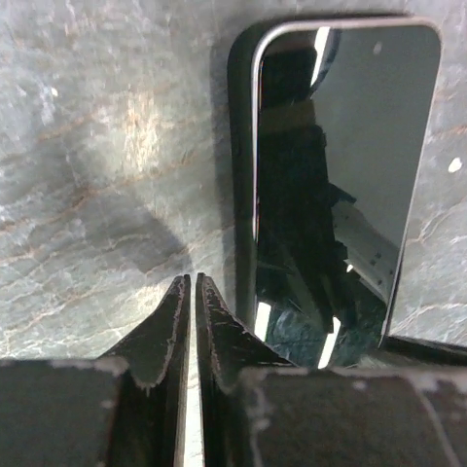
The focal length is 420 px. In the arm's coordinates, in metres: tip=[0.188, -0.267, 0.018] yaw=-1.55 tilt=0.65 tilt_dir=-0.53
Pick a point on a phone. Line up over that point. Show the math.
Phone: pixel (333, 75)
Where the gripper would land: (183, 276)
Gap right in the image ≈ 0.047 m
Gap up in the image ≈ 0.071 m
Image right, in the arm's axes = (cos(yaw), sin(yaw)) = (cos(-1.55), sin(-1.55)) = (0.021, -1.000)
Image up, in the arm's axes = (-sin(yaw), cos(yaw)) = (1.000, 0.021)
Move = gap right · image right + gap up · image up = 0.047 · (0.021, -1.000) + 0.071 · (1.000, 0.021) = (0.072, -0.046) m
Goal = tip + move = (0.188, -0.267) + (0.072, -0.046) = (0.260, -0.313) m
Length of the move = √(0.072² + (-0.046)²) = 0.085 m
Lined up before the move (within 0.02 m)? 0.085 ≥ 0.02, so no
